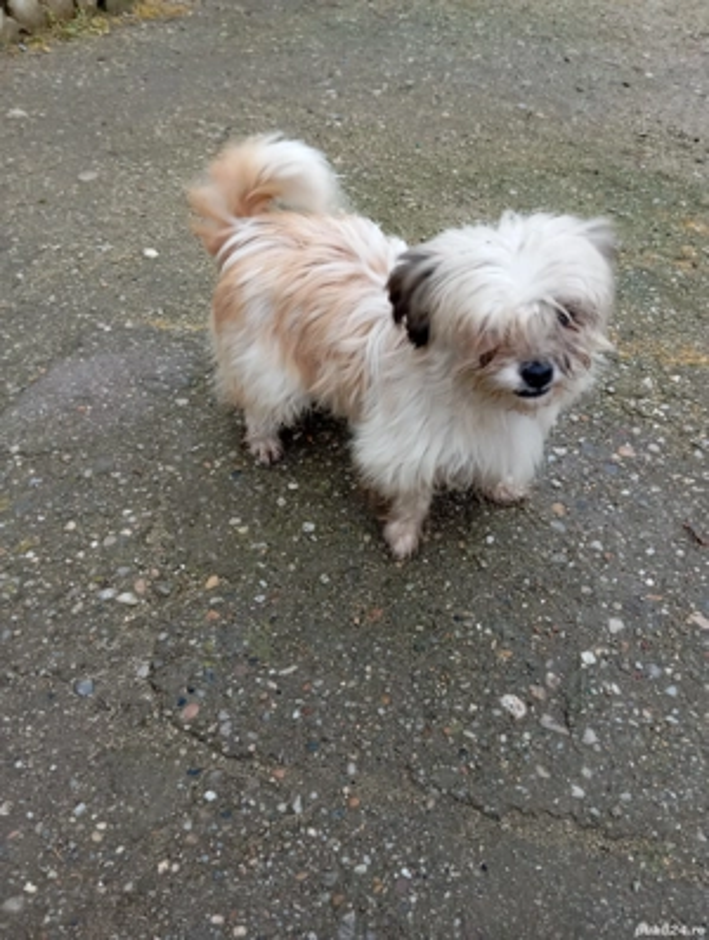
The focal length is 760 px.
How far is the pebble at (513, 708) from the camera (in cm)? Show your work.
Opposite edges: (501, 696), (525, 716)
True size: about 3.4 cm
Size in pixels = sqrt((525 - 501)^2 + (716 - 696)^2) = 31 px
Depth = focal length * true size / size in pixels = 760 * 3.4 / 31 = 83.4 cm
